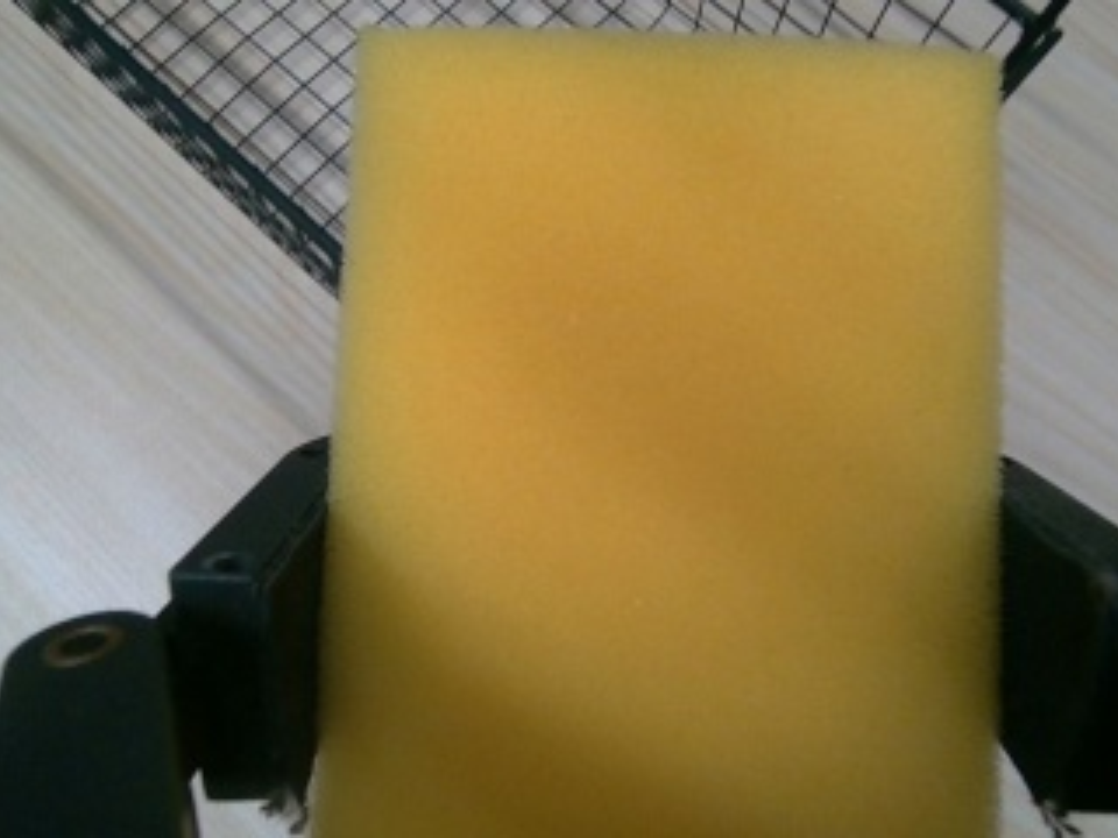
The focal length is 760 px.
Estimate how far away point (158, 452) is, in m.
0.21
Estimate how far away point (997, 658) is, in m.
0.08
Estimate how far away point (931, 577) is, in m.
0.07
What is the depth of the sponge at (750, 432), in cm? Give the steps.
Real size ≈ 6.5 cm
Edge pixels: (337, 432), (997, 432)
Size in pixels = 997 - 337 = 660 px
Depth = focal length · real size / size in pixels = 760 · 6.5 / 660 = 7.5 cm
